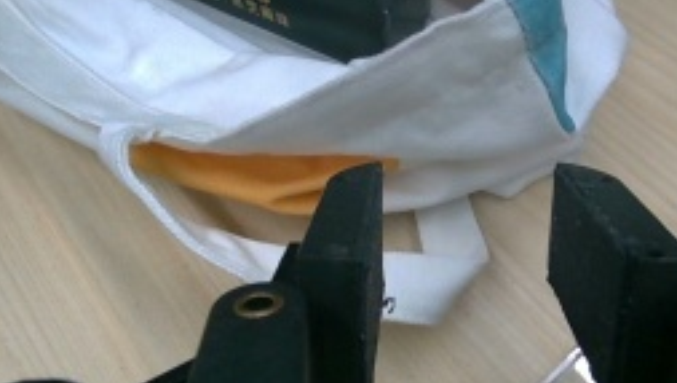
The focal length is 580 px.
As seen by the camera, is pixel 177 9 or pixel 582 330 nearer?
pixel 582 330

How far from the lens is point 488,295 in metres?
0.211

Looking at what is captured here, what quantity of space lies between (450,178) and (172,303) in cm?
10.9

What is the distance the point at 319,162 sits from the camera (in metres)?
0.200

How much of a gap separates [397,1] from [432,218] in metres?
0.087

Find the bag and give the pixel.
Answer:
(295, 95)

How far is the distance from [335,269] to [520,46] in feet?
0.358

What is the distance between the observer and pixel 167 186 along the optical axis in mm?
243

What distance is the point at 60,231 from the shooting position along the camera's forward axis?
236 mm

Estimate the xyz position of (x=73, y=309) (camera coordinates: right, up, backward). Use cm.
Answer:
(-9.2, -4.1, -22.0)

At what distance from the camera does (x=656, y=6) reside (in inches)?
11.12

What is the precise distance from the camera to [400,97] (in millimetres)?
168

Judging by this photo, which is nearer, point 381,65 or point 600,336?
point 600,336

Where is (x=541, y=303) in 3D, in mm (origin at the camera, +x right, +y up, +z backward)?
(75, -42, -209)

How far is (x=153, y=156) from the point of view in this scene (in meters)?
0.203

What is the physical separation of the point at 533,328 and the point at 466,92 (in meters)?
0.092

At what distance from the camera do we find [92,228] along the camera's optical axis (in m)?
0.235

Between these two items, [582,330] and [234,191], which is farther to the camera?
[234,191]
